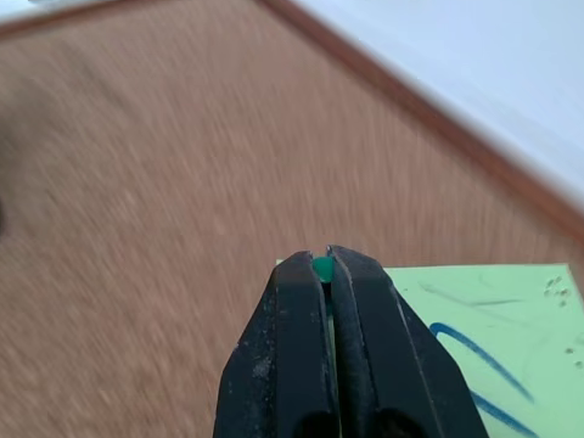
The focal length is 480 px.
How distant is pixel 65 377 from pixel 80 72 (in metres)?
0.158

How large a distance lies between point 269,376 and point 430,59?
9.40 inches

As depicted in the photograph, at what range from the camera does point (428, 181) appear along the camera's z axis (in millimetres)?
181

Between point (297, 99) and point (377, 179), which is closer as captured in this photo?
point (377, 179)

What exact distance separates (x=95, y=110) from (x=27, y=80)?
47mm

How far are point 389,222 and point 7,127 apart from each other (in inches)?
6.40

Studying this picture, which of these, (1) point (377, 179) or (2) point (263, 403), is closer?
(2) point (263, 403)

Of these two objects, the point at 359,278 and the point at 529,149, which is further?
the point at 529,149

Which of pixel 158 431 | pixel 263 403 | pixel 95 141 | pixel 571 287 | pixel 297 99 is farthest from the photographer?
pixel 297 99

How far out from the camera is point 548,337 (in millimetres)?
139

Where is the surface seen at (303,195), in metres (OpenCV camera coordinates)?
(0.004, -0.009, 0.174)

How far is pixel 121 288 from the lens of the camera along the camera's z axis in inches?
5.74

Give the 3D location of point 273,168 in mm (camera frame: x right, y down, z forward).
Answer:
(-7, -19, 183)

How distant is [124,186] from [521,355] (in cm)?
14.1

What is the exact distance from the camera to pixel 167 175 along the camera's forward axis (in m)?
0.179

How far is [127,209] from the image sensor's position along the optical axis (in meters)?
0.167

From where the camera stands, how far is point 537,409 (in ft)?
0.410

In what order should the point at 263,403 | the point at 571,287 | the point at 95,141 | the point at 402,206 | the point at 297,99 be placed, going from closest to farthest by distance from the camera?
the point at 263,403, the point at 571,287, the point at 402,206, the point at 95,141, the point at 297,99

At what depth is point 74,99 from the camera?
0.696ft

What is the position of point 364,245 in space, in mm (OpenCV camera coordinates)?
(24, 9, 160)

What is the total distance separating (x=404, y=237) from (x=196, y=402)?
0.277ft

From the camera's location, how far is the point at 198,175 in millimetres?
180

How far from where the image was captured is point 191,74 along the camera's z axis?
0.226m
